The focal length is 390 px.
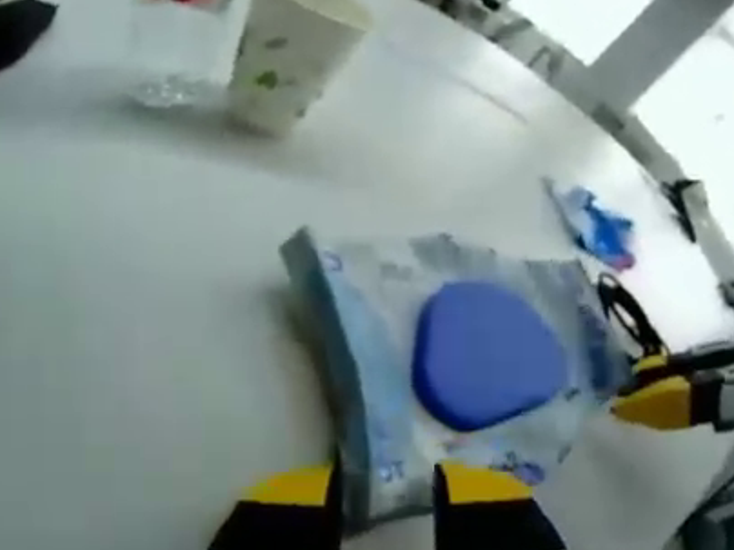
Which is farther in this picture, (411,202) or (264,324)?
(411,202)

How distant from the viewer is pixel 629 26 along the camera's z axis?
2258 millimetres

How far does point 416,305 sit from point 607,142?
1.276 meters

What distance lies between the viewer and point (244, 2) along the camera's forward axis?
32.4 cm

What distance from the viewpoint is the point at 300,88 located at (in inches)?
7.24

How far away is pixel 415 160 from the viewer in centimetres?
27.2

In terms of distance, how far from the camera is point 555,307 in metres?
0.232

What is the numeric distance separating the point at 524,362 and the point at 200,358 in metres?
0.155

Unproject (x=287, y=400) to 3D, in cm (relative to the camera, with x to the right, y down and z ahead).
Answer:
(-2.9, 4.4, 13.1)

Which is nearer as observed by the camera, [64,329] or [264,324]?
[64,329]

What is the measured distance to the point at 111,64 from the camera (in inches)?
7.17

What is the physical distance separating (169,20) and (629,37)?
3716mm

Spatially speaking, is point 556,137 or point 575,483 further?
point 556,137

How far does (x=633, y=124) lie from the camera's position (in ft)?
7.580

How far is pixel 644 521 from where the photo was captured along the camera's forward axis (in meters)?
0.176

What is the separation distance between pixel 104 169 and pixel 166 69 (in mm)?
66

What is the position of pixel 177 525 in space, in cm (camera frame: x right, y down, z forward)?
(-5.9, 7.4, 8.8)

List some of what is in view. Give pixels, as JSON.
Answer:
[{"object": "table", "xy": [13, 318]}]
